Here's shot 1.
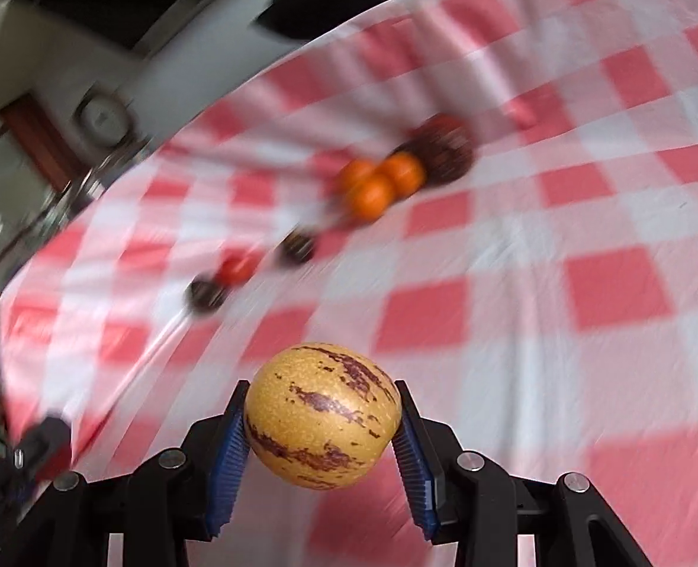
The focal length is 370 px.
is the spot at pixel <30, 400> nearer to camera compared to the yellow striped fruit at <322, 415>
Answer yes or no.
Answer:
No
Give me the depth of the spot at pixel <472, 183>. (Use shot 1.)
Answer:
30.3 cm
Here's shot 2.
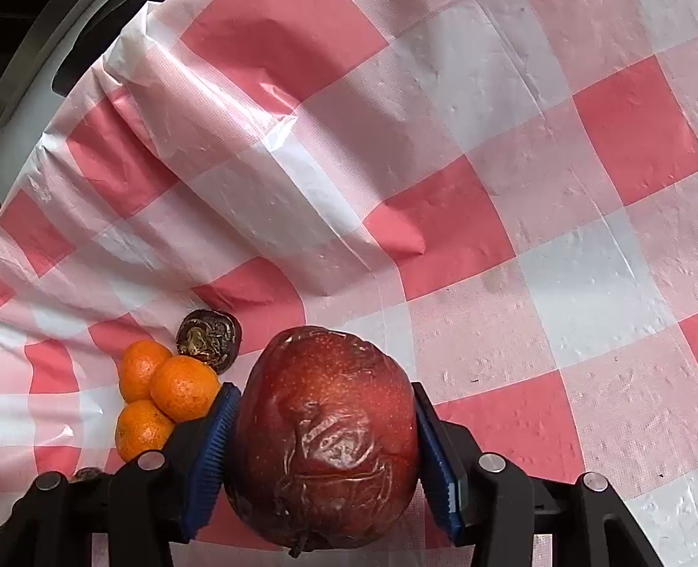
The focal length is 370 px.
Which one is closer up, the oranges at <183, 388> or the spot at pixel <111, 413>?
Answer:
The oranges at <183, 388>
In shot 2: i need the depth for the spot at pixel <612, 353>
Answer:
11.1 cm
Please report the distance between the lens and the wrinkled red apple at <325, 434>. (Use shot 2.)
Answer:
8.0 cm
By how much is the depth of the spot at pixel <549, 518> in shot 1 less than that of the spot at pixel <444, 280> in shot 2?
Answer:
11.0 cm
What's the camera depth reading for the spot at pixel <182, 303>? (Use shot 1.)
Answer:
37.3 cm
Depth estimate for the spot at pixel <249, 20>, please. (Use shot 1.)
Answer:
80.0 cm
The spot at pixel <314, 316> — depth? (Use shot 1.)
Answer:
26.5 cm
